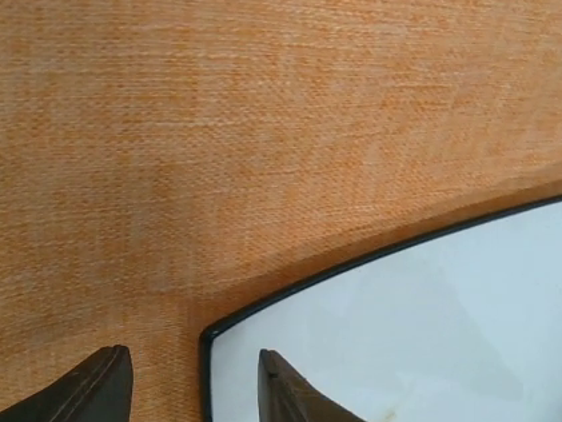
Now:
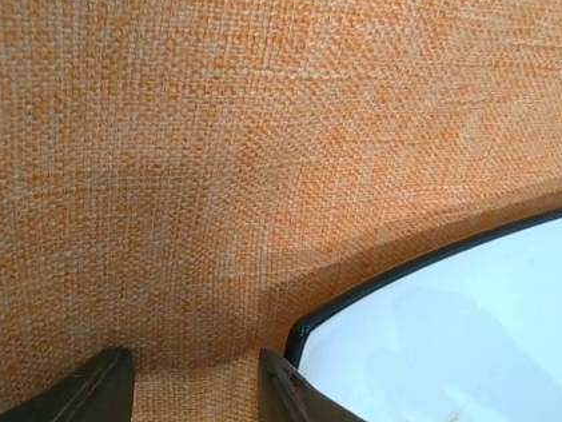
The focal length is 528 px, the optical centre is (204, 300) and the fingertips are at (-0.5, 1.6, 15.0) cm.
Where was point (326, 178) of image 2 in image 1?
[239, 205]
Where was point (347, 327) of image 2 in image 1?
[278, 323]
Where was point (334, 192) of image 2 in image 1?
[247, 216]
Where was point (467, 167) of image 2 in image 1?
[375, 189]
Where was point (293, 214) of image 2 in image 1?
[212, 236]
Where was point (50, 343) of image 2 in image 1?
[6, 354]
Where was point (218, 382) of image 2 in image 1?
[156, 379]
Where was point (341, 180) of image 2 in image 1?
[253, 206]
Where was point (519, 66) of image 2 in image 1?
[406, 103]
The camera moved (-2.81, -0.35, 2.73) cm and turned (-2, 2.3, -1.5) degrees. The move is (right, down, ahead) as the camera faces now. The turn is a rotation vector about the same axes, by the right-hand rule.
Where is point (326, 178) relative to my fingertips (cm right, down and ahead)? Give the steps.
Same point in image 1: (239, 205)
Lens distortion: small
Without the rotation = (239, 205) rotated by (2, -2.3, 1.5) degrees = (221, 187)
Parallax in x = 221 - 326 = -105 px
Pixels from centre = 221 - 204 = 17 px
Depth = (focal length * move right - pixels from centre * move ahead) / parallax = (528 * (-2.81) - 17 * 2.73) / (-105) = (-1483.68 - 46.41) / (-105) = -1530.09 / (-105) = 14.6 cm
Right of the camera = (x - centre x) * depth / focal length = (326 - 204) * 14.6 / 528 = 3.4 cm
Down from the camera = (y - centre y) * depth / focal length = (178 - 300) * 14.6 / 528 = -3.4 cm
Offset = (right, down, depth) - fingertips = (3.4, -3.4, 14.6) - (-0.5, 1.6, 15.0) = (3.9, -5.0, -0.4) cm
Between the fingers? no
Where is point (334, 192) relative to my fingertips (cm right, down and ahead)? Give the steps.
Same point in image 1: (247, 216)
Lens distortion: small
Without the rotation = (247, 216) rotated by (2, -2.3, 1.5) degrees = (228, 198)
Parallax in x = 228 - 334 = -106 px
Pixels from centre = 228 - 204 = 24 px
Depth = (focal length * move right - pixels from centre * move ahead) / parallax = (528 * (-2.81) - 24 * 2.73) / (-106) = (-1483.68 - 65.52) / (-106) = -1549.2 / (-106) = 14.6 cm
Right of the camera = (x - centre x) * depth / focal length = (334 - 204) * 14.6 / 528 = 3.6 cm
Down from the camera = (y - centre y) * depth / focal length = (192 - 300) * 14.6 / 528 = -3.0 cm
Offset = (right, down, depth) - fingertips = (3.6, -3.0, 14.6) - (-0.5, 1.6, 15.0) = (4.1, -4.6, -0.4) cm
Between the fingers? no
